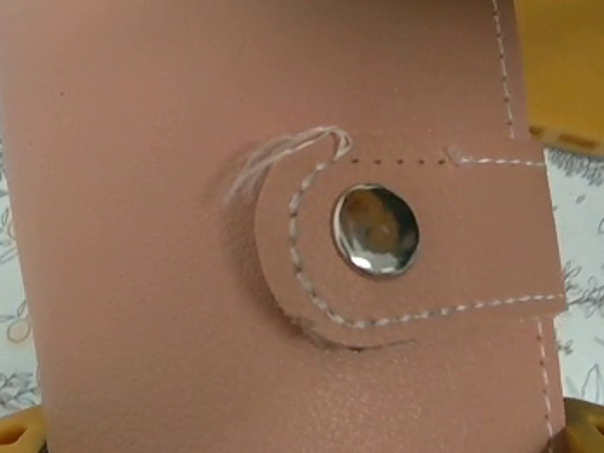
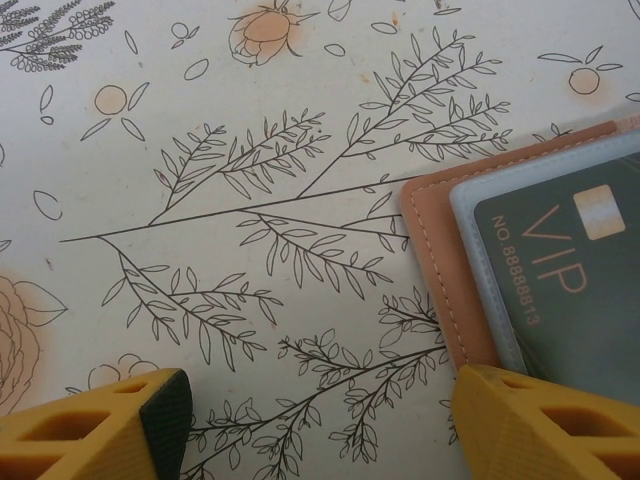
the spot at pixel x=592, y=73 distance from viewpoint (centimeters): 10.8
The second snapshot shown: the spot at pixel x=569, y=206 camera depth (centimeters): 8.9
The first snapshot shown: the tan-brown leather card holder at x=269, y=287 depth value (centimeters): 7.1
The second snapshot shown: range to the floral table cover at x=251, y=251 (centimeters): 10.3
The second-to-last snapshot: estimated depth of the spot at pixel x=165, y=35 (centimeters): 7.2
